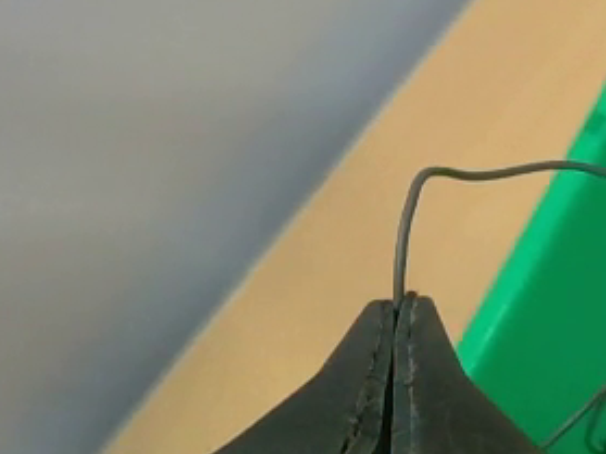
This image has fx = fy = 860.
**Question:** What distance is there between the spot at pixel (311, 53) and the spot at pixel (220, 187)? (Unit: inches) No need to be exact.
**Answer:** About 4 inches.

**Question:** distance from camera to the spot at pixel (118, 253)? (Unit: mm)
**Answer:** About 493 millimetres from the camera.

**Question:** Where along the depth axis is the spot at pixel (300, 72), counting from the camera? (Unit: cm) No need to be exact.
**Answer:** Approximately 48 centimetres.

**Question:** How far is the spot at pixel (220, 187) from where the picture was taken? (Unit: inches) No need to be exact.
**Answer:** Roughly 19 inches.

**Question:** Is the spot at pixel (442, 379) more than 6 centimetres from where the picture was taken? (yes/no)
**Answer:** Yes

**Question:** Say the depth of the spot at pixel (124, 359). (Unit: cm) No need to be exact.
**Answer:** I'd say 53 centimetres.

